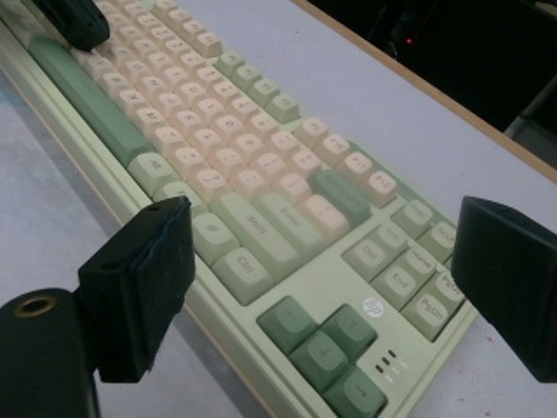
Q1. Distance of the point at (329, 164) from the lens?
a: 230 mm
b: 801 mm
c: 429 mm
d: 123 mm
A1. a: 230 mm

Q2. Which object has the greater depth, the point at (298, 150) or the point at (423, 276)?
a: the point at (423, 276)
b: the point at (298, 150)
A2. b: the point at (298, 150)

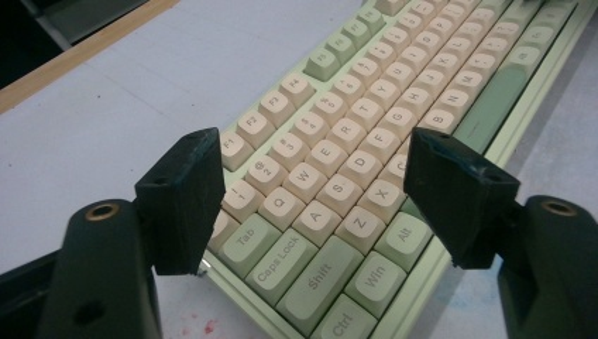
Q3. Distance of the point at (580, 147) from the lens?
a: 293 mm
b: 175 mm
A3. b: 175 mm

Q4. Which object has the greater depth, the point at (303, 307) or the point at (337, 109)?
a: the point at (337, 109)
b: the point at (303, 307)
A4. a: the point at (337, 109)

